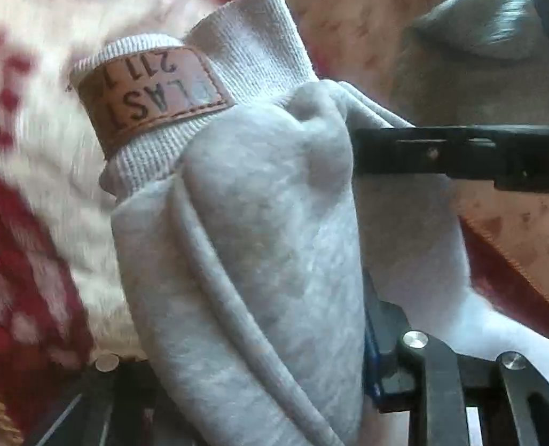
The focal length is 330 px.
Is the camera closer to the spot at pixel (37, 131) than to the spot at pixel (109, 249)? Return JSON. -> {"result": true}
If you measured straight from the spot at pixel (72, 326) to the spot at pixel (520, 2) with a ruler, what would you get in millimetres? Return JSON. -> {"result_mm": 591}
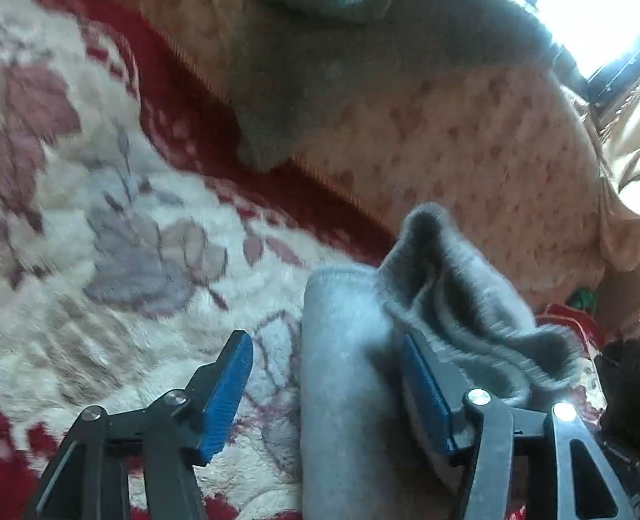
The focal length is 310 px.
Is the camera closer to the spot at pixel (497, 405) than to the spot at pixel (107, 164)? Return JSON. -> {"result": true}
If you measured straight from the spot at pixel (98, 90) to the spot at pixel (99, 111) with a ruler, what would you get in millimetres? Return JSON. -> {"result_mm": 24}
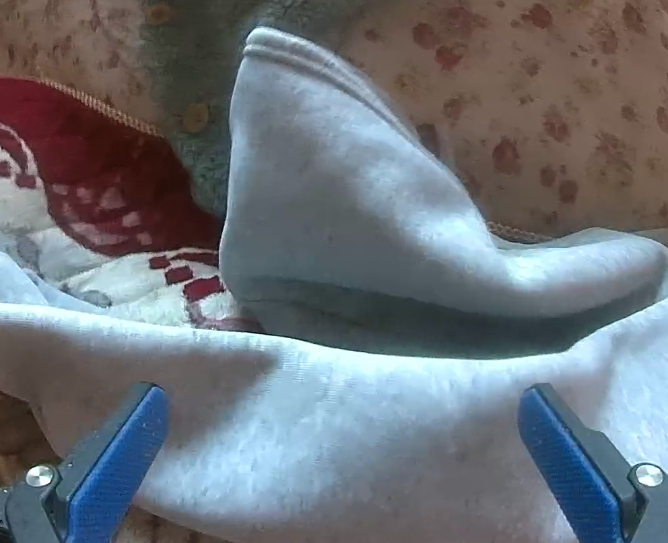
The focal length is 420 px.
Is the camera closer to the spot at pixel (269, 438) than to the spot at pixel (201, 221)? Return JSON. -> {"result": true}
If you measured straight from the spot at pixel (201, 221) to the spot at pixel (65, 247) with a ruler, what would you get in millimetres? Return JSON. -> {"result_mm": 126}
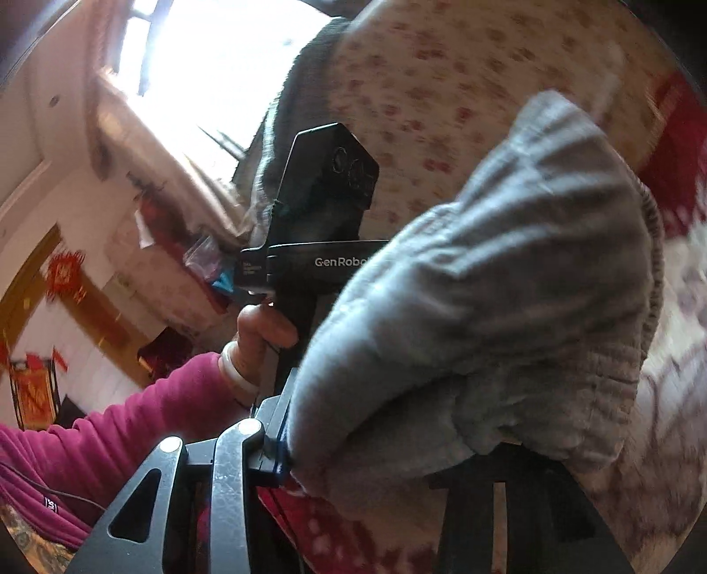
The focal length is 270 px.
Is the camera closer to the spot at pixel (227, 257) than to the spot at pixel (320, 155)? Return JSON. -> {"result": false}
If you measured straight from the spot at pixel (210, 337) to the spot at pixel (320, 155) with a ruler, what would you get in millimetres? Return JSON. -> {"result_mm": 1725}
